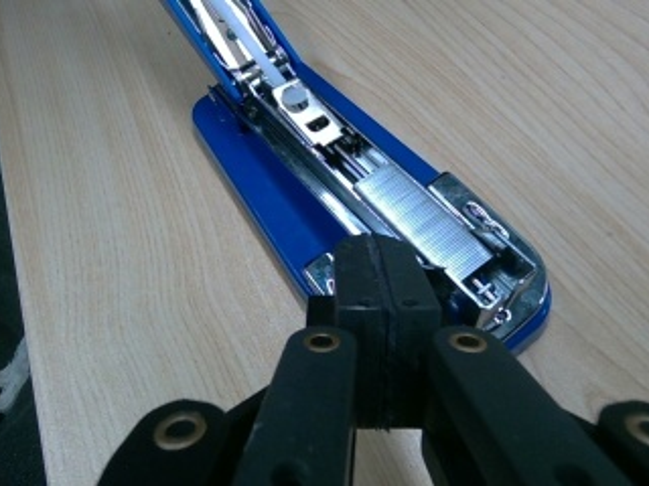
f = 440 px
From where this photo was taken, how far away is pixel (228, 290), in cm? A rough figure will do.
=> 14
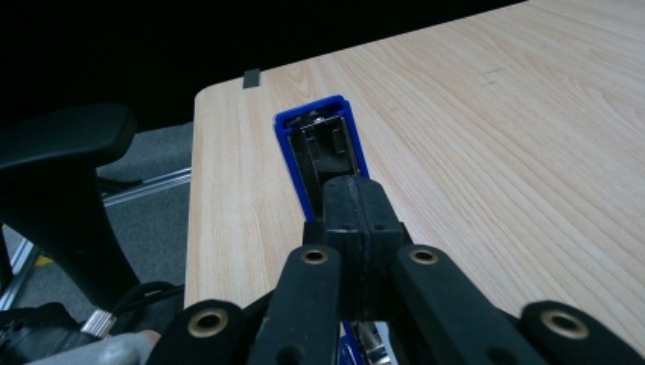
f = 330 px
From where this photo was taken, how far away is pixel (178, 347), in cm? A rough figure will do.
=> 5
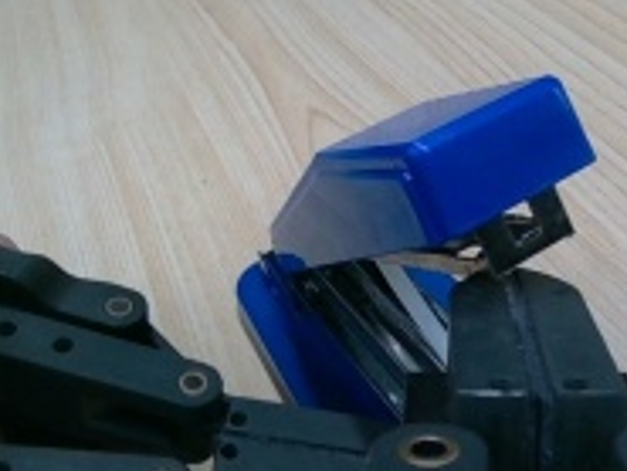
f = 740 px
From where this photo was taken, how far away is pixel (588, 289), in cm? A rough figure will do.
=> 19
